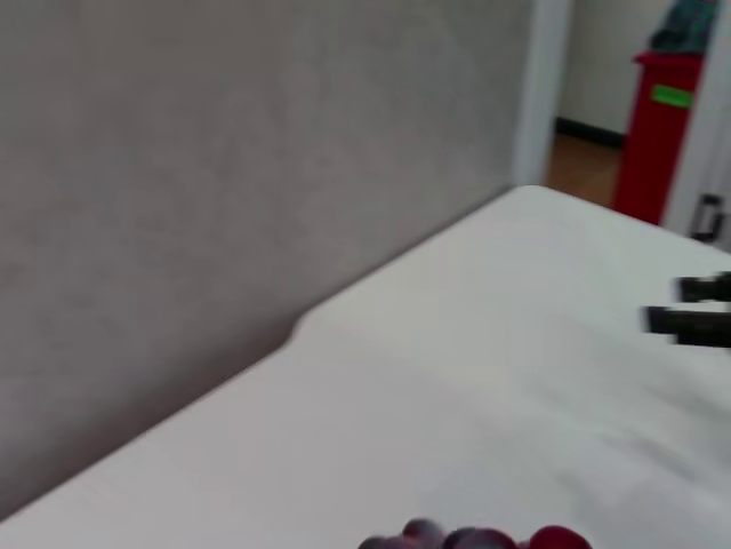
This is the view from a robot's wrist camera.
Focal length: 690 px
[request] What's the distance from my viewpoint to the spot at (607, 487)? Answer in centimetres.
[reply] 54.3 cm.
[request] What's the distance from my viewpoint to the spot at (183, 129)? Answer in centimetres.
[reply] 51.7 cm.
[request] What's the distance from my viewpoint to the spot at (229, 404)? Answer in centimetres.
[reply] 61.0 cm.
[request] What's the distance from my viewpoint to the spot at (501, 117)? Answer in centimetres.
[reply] 82.0 cm.
